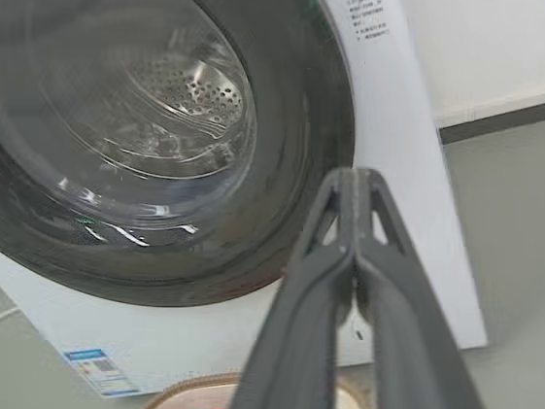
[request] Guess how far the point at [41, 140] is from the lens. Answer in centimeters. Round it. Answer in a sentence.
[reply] From the lens, the point at [41, 140] is about 60 cm away.
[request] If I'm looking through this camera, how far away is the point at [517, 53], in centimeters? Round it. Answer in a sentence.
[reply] The estimated depth of the point at [517, 53] from the camera is 95 cm.
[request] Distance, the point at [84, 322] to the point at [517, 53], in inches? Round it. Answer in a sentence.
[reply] Measured point to point, the point at [84, 322] and the point at [517, 53] are 37 in apart.
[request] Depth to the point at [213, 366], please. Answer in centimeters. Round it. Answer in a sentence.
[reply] The depth of the point at [213, 366] is 75 cm.
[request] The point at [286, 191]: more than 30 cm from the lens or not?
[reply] yep
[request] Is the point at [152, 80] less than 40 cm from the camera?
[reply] nope
